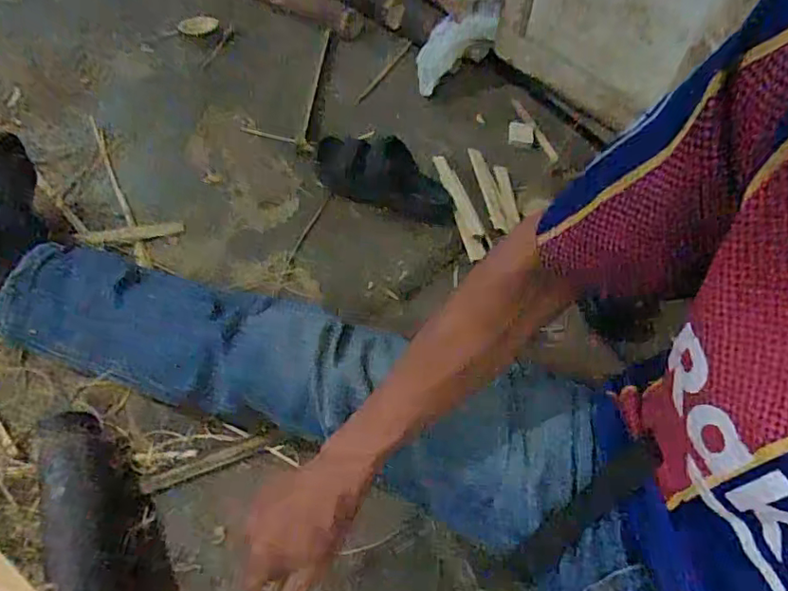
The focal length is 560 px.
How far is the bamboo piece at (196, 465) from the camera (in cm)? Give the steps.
Opposite edges: (140, 488), (269, 441)
Actual span ≈ 15.9 cm
Span in the image = √((269 - 140)² + (488 - 441)²) = 137 px
Distance from the camera = focal length · actual span / span in the image = 560 · 15.9 / 137 = 65.0 cm
